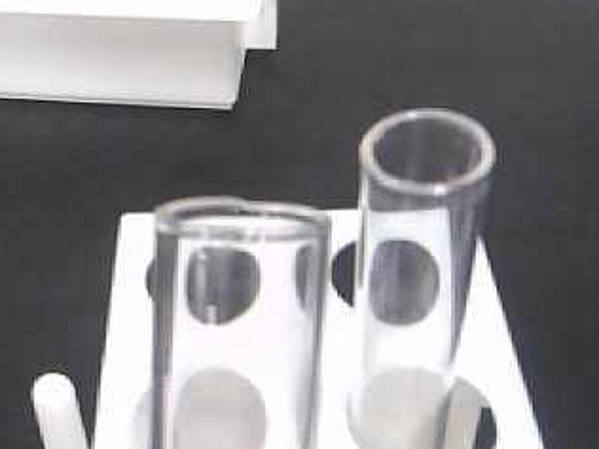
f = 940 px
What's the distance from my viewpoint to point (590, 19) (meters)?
0.429
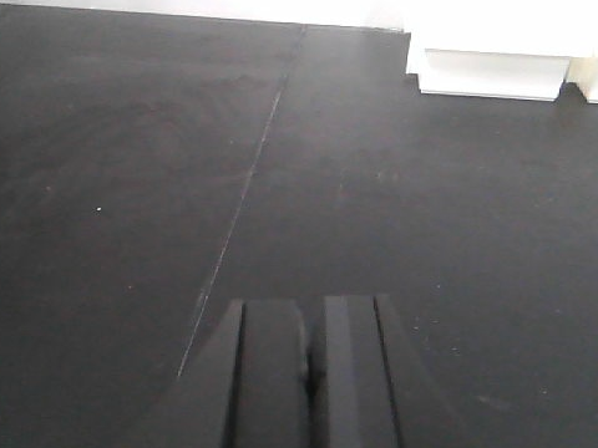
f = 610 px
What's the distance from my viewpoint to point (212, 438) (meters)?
0.074
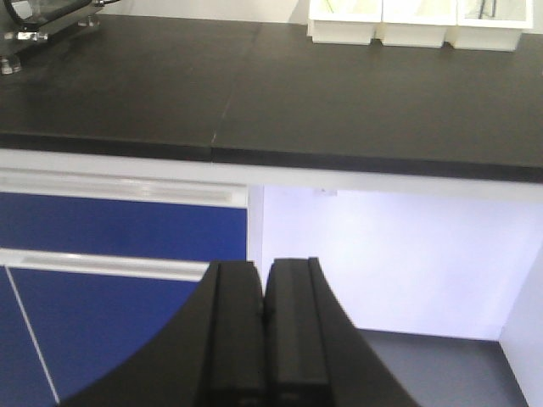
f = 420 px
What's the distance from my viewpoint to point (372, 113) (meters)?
0.619
